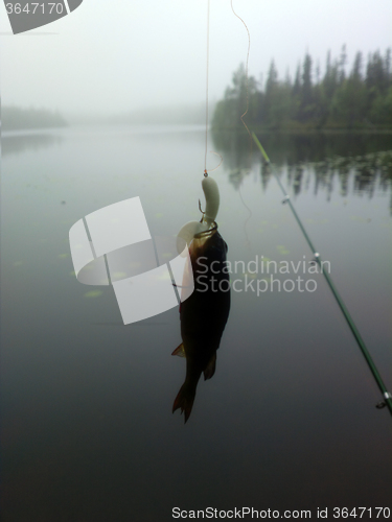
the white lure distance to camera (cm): 40.4
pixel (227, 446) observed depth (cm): 45.6
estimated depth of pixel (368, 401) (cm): 50.6
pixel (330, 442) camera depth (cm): 45.9
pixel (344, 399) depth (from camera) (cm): 50.9
